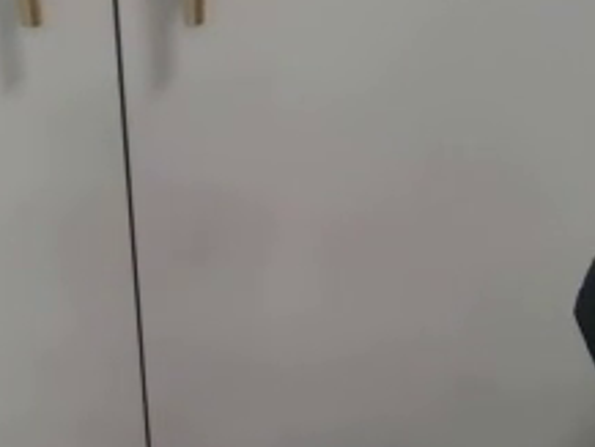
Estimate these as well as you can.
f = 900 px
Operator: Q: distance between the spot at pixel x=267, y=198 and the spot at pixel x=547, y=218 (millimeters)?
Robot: 184 mm
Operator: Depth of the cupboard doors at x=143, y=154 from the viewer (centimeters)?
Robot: 54.3 cm
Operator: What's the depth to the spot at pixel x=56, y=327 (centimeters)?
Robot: 61.3 cm
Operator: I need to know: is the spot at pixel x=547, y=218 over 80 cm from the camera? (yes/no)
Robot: No
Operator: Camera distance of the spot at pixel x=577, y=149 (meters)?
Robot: 0.580 m
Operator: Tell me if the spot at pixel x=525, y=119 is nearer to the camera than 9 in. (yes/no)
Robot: No
